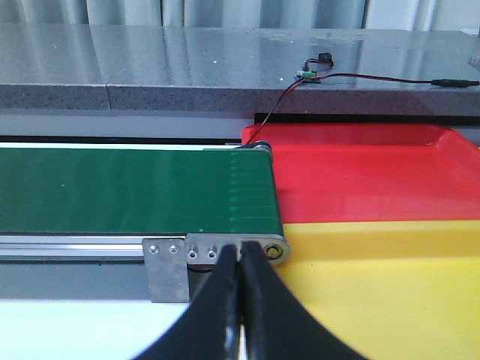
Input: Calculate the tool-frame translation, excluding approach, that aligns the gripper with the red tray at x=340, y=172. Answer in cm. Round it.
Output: To line the gripper up with the red tray at x=340, y=172 in its own frame, it should move 14 centimeters right and 11 centimeters down.
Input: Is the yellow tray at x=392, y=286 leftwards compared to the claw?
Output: No
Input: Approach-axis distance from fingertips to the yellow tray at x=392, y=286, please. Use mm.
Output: Close to 177 millimeters.
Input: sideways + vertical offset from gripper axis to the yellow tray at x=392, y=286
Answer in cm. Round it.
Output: Move the gripper 13 centimeters right and 14 centimeters down.
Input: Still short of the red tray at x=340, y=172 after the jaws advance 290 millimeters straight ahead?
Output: Yes
